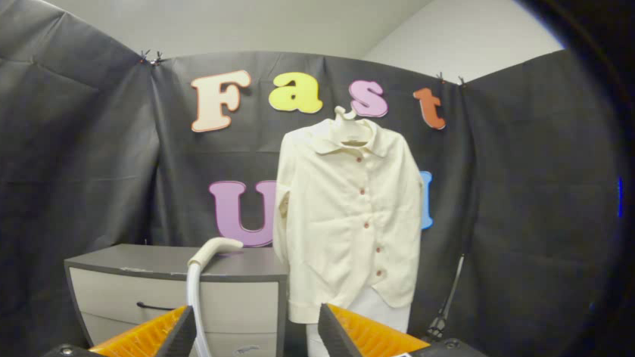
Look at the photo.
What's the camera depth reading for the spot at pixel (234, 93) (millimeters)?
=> 945 millimeters.
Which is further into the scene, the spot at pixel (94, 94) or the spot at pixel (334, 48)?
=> The spot at pixel (334, 48).
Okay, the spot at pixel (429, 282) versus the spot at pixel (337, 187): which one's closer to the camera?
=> The spot at pixel (337, 187).
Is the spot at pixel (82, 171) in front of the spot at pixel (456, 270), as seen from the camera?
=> Yep.
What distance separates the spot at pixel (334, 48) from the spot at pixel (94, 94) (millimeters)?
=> 1727 millimeters.
